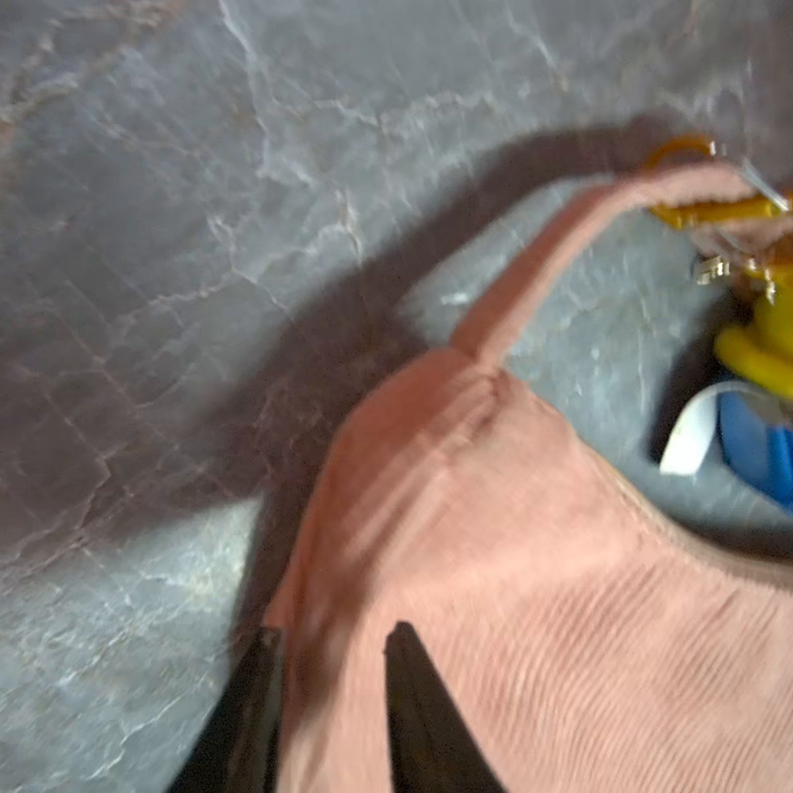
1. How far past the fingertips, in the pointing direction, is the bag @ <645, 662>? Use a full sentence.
Moving straight along its axis, the tool tip reaches the level of the bag @ <645, 662> after 0.026 metres.
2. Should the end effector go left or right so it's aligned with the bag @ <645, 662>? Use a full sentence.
The lateral correction needed for the bag @ <645, 662> is to the right.
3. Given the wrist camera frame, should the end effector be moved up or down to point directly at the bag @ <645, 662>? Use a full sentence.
In the gripper's camera frame, the direction toward the bag @ <645, 662> is down.
